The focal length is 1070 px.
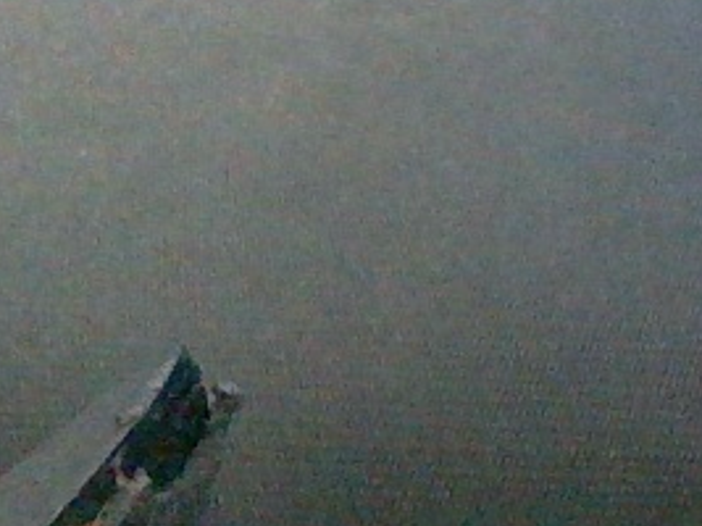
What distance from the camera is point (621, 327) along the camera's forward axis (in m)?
0.236

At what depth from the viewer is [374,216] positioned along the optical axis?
0.903ft

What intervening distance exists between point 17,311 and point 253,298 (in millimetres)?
55

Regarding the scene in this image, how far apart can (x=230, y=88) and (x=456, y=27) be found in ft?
0.258

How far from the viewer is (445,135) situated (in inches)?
11.89

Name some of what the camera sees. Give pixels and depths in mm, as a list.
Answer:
- dark belt [219, 156]: 305 mm

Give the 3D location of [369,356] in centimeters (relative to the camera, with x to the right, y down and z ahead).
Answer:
(0.5, 2.0, 24.1)

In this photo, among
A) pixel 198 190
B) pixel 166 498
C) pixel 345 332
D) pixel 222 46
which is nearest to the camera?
pixel 166 498

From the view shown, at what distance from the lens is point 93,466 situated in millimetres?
86

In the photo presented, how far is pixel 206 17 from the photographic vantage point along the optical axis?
38.2 centimetres

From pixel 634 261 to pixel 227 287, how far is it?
9.7cm

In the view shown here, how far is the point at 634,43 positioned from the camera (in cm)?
33.6

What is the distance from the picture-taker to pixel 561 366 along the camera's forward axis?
0.232 meters

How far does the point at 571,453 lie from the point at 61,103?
19.9 cm

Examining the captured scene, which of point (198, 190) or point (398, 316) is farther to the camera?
point (198, 190)

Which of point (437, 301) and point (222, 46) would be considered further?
point (222, 46)

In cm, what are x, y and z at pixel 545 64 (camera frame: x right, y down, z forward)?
(6.1, -6.3, 33.0)

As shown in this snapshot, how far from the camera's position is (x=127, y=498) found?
0.090 meters
